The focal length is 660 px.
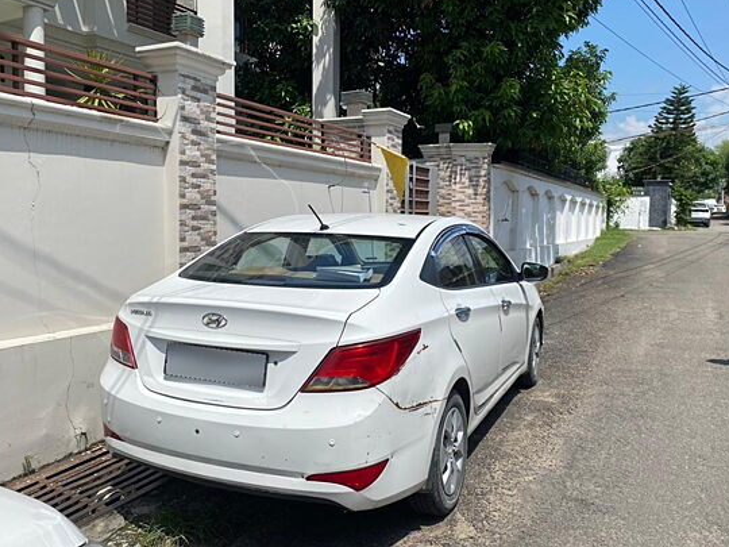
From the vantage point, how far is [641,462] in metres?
4.16

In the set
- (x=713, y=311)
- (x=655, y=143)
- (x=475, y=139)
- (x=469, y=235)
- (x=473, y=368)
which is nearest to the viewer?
(x=473, y=368)

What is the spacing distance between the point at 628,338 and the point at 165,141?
5833mm

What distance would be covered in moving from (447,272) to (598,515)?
4.96 feet

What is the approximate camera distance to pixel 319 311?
2.90 m

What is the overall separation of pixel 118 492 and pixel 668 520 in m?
2.96

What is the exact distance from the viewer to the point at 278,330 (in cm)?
287

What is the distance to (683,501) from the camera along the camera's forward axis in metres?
3.62

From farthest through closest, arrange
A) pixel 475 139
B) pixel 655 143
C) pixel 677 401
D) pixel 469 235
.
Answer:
pixel 655 143 > pixel 475 139 > pixel 677 401 > pixel 469 235

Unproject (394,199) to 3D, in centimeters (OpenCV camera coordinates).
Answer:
(42, -103, 918)

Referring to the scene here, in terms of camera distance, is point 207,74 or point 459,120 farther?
point 459,120

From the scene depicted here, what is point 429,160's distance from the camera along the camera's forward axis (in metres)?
12.0

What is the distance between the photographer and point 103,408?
128 inches

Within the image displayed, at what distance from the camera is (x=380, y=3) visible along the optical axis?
11848 millimetres

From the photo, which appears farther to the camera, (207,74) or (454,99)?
(454,99)

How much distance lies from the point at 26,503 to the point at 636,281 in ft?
44.8

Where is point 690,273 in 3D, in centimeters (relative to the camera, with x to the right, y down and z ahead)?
(753, 0, 1536)

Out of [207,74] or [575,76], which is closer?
[207,74]

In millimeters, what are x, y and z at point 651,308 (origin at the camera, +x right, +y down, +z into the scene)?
(4434, 541, 10274)

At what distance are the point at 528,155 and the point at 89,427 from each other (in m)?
12.6

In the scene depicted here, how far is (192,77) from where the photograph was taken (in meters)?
5.29

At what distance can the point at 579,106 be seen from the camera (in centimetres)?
1141

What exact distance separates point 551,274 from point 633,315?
504 cm
